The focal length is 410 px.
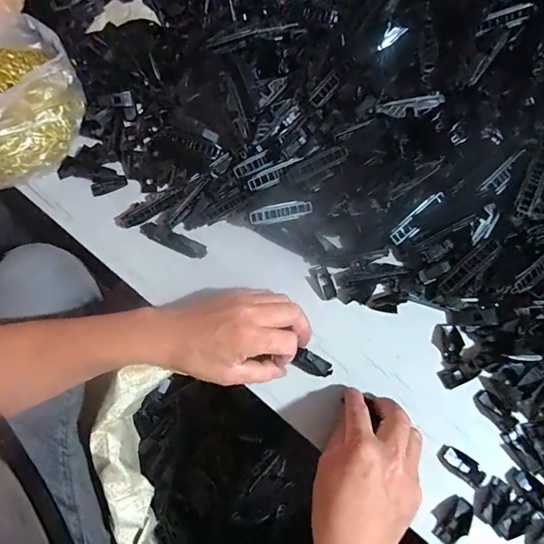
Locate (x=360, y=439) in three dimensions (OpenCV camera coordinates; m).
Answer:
(0.071, 0.135, 0.331)

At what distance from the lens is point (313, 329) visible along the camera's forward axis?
458mm

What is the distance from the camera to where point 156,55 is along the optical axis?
558 mm

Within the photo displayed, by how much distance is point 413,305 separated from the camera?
18.10 inches

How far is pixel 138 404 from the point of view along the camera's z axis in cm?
51.2

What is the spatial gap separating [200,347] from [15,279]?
9.95 inches

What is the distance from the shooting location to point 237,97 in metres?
0.515

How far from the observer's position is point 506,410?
41.8cm

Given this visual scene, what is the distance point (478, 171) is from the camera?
44.7 cm

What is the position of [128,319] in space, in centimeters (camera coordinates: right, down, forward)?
(-13.9, 4.6, 40.0)

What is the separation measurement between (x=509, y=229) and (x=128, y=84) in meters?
0.507

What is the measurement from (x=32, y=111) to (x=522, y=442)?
2.078ft

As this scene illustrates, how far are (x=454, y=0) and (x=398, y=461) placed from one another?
0.481 m

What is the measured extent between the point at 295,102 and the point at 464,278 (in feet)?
0.921

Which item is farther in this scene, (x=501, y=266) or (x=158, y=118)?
(x=158, y=118)

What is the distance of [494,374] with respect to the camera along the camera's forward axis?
16.85 inches

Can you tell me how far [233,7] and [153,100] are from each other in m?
0.155

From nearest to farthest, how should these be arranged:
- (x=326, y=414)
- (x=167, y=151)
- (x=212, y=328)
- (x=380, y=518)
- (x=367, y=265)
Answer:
(x=380, y=518) → (x=212, y=328) → (x=326, y=414) → (x=367, y=265) → (x=167, y=151)

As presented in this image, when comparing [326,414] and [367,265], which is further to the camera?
[367,265]

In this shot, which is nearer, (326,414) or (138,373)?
(326,414)

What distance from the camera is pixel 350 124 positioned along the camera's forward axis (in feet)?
1.559

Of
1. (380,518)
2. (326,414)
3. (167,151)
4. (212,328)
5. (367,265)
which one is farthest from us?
(167,151)

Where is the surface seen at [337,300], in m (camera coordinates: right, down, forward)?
(0.074, 0.032, 0.468)
